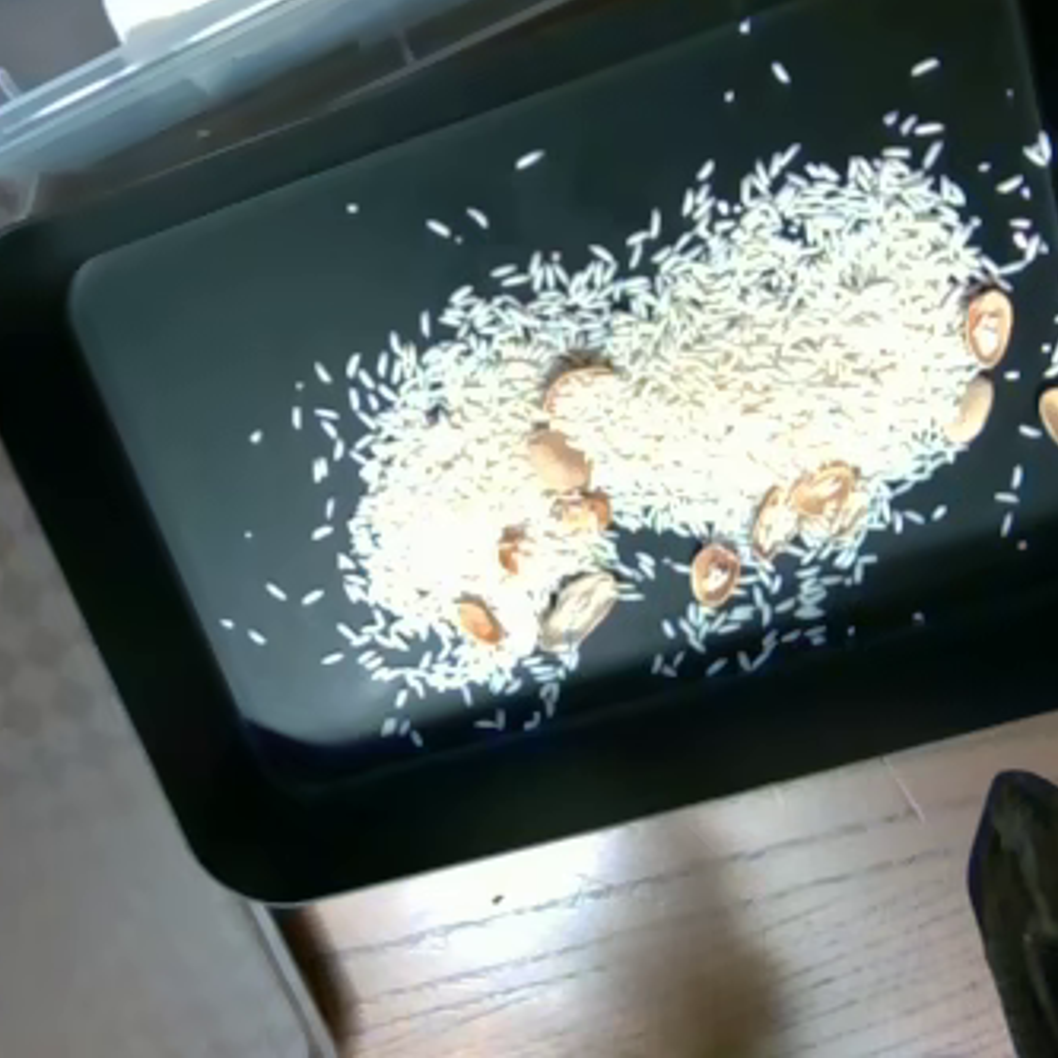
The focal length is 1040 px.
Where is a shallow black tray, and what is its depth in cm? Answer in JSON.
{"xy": [154, 306], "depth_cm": 27.4}
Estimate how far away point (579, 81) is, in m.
0.253
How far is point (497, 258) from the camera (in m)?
0.265
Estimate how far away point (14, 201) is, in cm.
26.4
